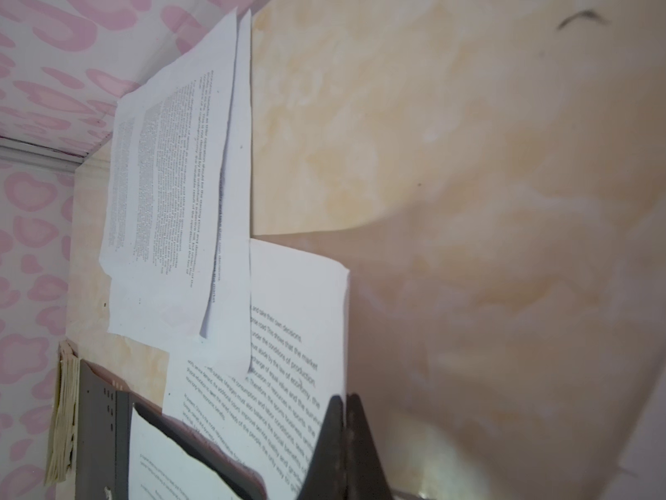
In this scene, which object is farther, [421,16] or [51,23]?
[51,23]

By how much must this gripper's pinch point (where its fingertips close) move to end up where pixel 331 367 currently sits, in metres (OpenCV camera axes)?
(-0.003, -0.003, 0.027)

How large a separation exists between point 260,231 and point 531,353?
13.3cm

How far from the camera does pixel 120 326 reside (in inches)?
12.65

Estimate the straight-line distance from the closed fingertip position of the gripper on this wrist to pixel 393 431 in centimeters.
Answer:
2.4

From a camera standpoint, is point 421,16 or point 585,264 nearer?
point 585,264

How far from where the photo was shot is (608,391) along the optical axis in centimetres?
6.5

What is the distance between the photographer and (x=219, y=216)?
189 millimetres

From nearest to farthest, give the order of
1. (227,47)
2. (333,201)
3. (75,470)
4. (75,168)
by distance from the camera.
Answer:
(333,201) < (227,47) < (75,470) < (75,168)

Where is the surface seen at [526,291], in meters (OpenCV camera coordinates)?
(0.055, 0.011, 0.077)

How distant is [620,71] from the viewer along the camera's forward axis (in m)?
0.066

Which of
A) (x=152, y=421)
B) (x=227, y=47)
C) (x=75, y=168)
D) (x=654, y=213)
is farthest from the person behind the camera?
(x=75, y=168)

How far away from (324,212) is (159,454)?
0.236m

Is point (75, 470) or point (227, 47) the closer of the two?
point (227, 47)

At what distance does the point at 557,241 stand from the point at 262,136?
0.484ft

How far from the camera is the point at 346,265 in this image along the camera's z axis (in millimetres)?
119

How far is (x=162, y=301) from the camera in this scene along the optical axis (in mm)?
246

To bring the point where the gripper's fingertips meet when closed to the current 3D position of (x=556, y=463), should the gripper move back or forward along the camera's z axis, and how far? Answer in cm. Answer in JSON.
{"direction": "back", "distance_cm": 2.3}

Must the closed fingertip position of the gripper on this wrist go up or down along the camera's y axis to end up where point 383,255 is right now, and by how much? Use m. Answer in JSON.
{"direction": "up", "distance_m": 0.049}

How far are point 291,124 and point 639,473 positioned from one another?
6.52 inches

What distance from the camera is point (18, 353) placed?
1.897 feet

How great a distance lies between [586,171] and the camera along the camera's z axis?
7.0 cm

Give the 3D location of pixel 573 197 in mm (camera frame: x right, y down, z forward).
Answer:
(63, -13, 71)

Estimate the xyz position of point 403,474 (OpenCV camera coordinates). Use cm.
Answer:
(2.5, 7.4, 9.8)

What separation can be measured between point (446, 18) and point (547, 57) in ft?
0.123

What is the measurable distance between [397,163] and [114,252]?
1.241ft

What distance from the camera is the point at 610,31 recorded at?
6.8 cm
